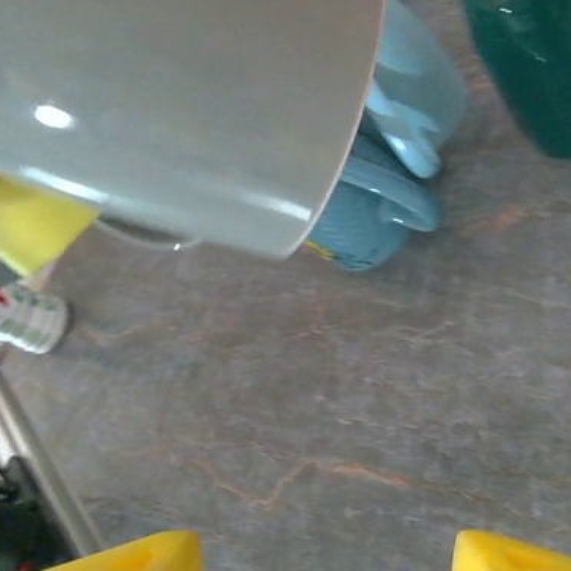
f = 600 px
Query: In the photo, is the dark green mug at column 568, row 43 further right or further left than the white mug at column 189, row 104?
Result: right
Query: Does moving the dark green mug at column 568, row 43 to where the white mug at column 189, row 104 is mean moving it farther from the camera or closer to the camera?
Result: closer
